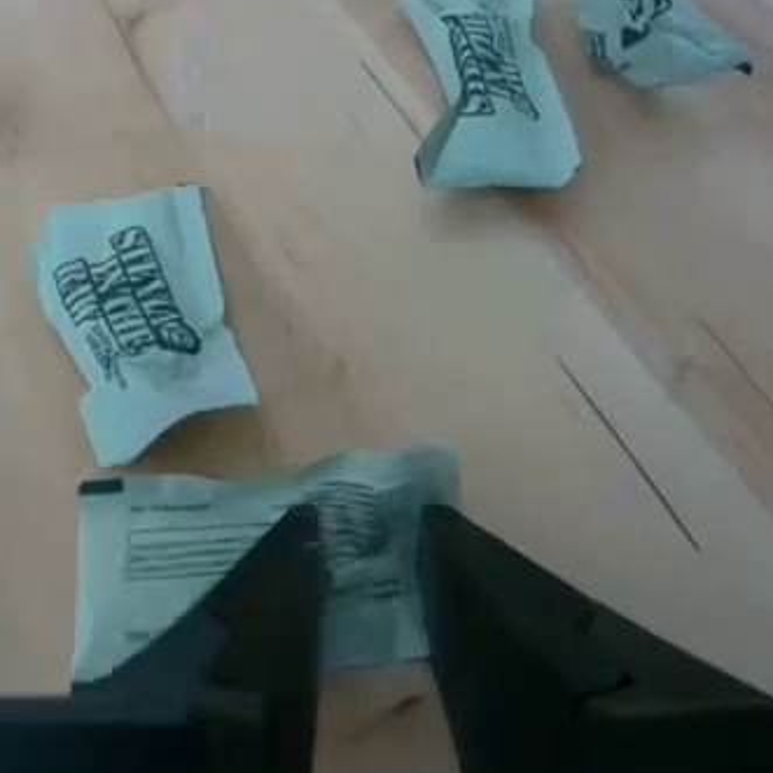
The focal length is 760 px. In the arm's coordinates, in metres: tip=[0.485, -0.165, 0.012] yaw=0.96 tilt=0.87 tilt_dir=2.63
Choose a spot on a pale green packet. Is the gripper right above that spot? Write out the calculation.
Pale green packet: at (655, 38)
Going straight down, the gripper lands at: (375, 540)
Error right in the picture ≈ 0.053 m
Error up in the picture ≈ 0.083 m
Picture right, in the arm's axes = (cos(yaw), sin(yaw)) = (cos(0.96), sin(0.96)) = (0.574, 0.819)
Picture up, in the arm's axes = (-sin(yaw), cos(yaw)) = (-0.819, 0.574)
Move = error right · picture right + error up · picture up = 0.053 · (0.574, 0.819) + 0.083 · (-0.819, 0.574) = (-0.038, 0.091) m
New position = tip + move = (0.485, -0.165) + (-0.038, 0.091) = (0.447, -0.074) m
Distance to move = √((-0.038)² + 0.091²) = 0.099 m
Lined up (within 0.02 m)? 0.099 ≥ 0.02, so no
